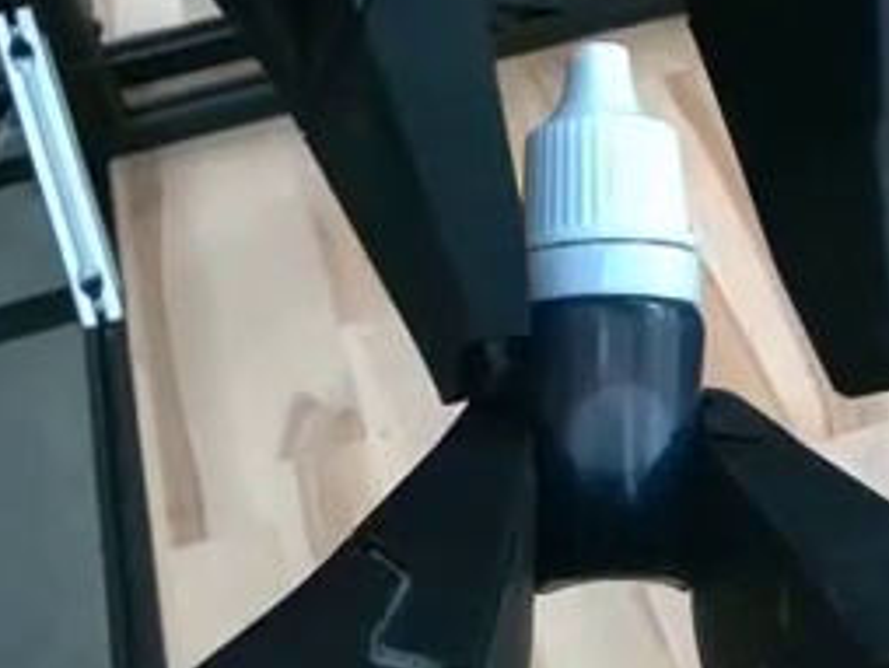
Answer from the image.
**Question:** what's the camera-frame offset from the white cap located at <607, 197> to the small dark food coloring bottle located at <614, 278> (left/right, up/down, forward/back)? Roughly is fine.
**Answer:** Right 0mm, then down 7mm, then back 3mm.

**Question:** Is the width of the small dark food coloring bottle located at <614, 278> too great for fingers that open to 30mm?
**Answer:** Nope.

